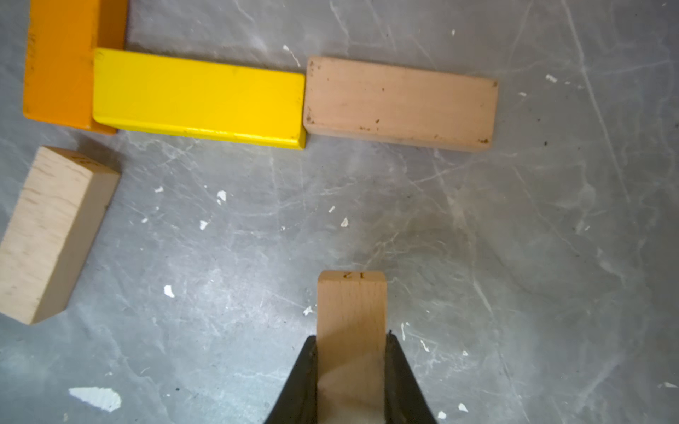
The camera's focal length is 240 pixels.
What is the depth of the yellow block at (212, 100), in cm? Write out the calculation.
Real size ≈ 9.2 cm
Edge pixels: (94, 86), (302, 112)
Size in pixels = √((302 - 94)² + (112 - 86)²) = 210 px
Distance from the camera = focal length · real size / size in pixels = 240 · 9.2 / 210 = 10.5 cm
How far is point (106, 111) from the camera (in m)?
0.11
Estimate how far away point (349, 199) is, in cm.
13.0
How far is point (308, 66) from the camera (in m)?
0.11
